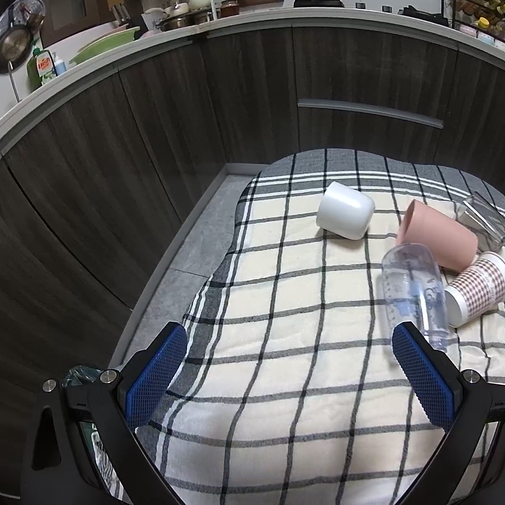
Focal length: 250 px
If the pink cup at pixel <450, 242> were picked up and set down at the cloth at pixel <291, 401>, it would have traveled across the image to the left.
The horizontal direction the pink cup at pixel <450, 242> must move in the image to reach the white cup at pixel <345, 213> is left.
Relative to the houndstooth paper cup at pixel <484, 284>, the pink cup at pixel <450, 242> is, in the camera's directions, 2.4 cm to the left, 5.0 cm up and 4.3 cm forward.
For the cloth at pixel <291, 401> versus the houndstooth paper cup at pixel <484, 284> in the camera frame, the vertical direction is down.
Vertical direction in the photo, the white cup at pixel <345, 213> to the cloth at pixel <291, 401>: down.
